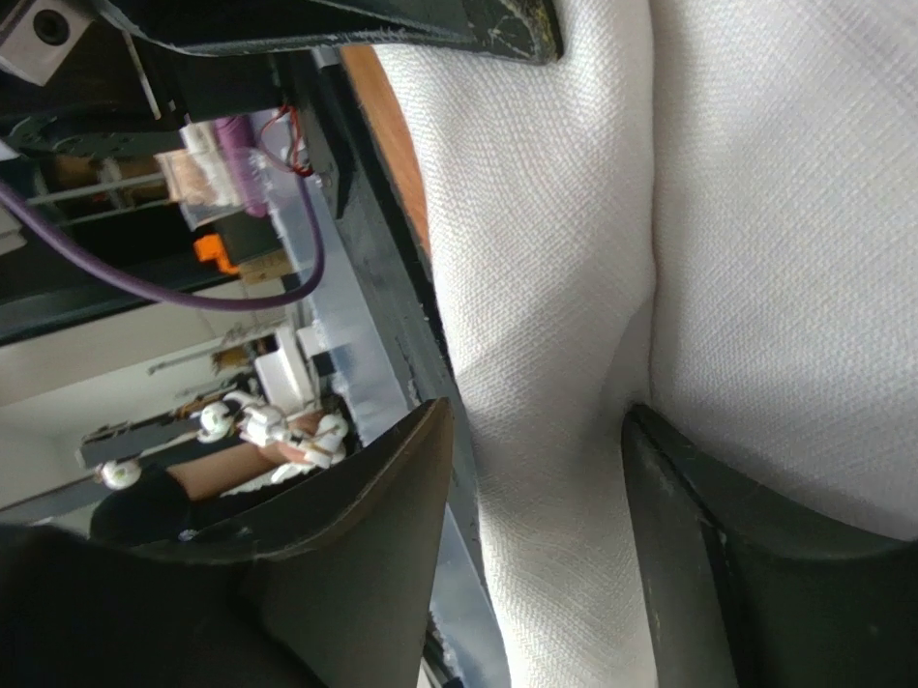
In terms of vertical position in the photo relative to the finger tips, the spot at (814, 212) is further up.
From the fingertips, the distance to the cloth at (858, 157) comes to 9.0 centimeters.
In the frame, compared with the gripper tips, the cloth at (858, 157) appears higher.
